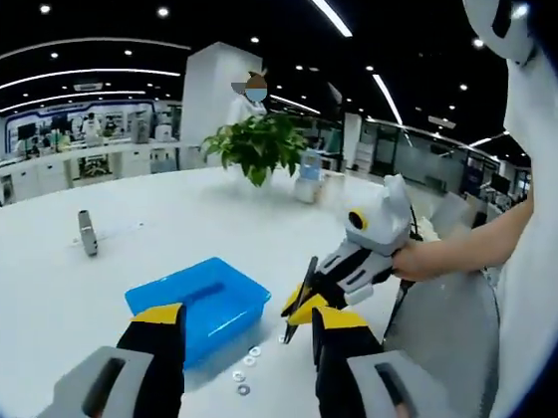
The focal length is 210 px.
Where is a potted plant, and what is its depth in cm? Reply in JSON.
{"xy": [258, 143], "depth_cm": 67.4}
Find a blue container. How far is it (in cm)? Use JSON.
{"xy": [225, 303], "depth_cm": 30.3}
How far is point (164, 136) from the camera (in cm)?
318.0
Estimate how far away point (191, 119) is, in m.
3.172
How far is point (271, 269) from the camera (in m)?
0.405
